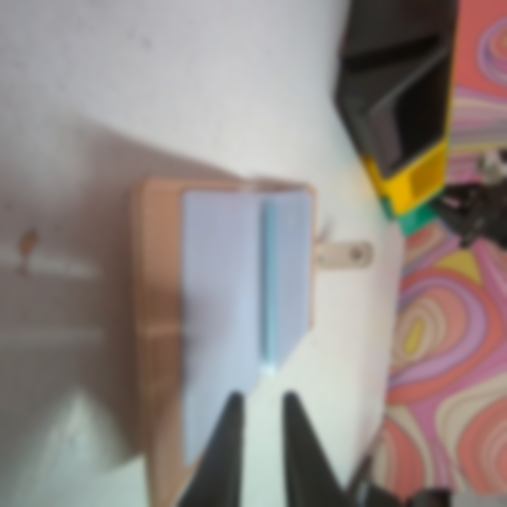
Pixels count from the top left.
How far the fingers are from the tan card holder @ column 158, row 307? Right now, the tan card holder @ column 158, row 307 is 1.9in from the gripper tips.
